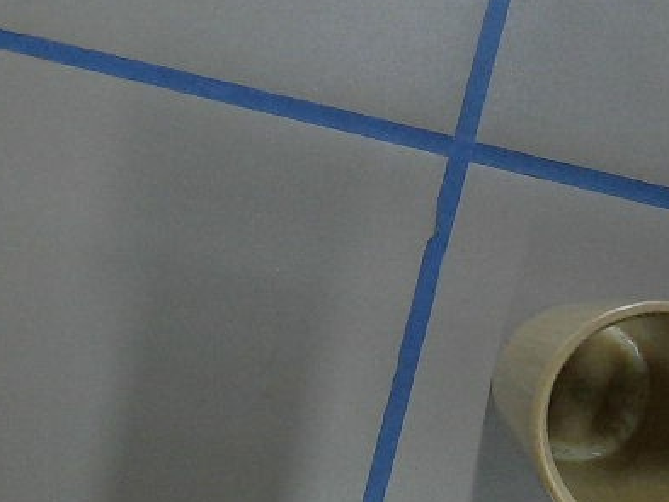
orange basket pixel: not visible
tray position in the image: not in frame
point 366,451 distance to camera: 37.4 centimeters
